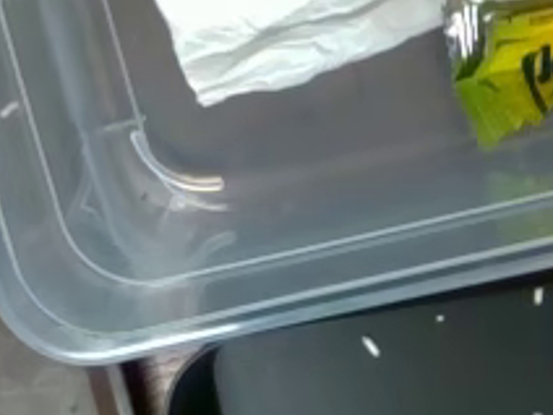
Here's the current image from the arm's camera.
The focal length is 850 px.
What's the camera depth reading for pixel x=512, y=340? Reply in plain English. -> 265 millimetres, roughly.
Compute the depth of pixel x=400, y=319 in camera coordinates. Reply in plain English. -> Approximately 264 millimetres.
Need depth of pixel x=345, y=340 from the camera. Reply in plain English. -> Approximately 266 millimetres.
Pixel x=296, y=95 — depth? Reply in plain English. -> I'd estimate 249 millimetres.
is pixel x=189, y=121 closer than 400 millimetres to the camera -> yes
What is the distance between the camera and pixel x=324, y=390? Reply in plain English. -> Maybe 268 millimetres.
Could you estimate how far pixel x=79, y=82 is from the camera? Reply in plain English. -> Roughly 247 millimetres.
